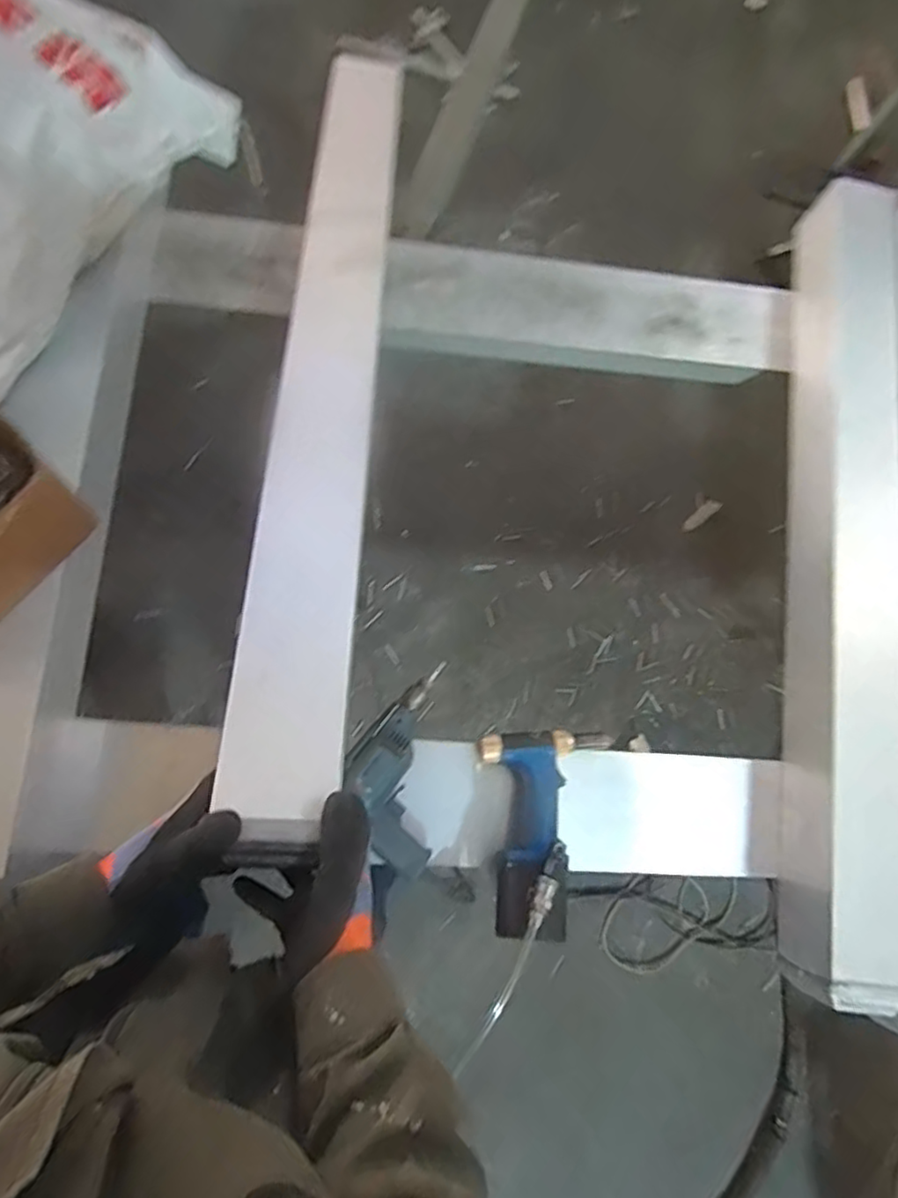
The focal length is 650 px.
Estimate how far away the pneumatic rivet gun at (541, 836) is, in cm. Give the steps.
Opposite edges: (557, 731), (541, 939)
Real span ≈ 24.7 cm
Span in the image = √((557 − 541)² + (939 − 731)²) = 209 px
Distance from the camera = focal length × real span ÷ span in the image = 650 × 24.7 ÷ 209 = 76.8 cm
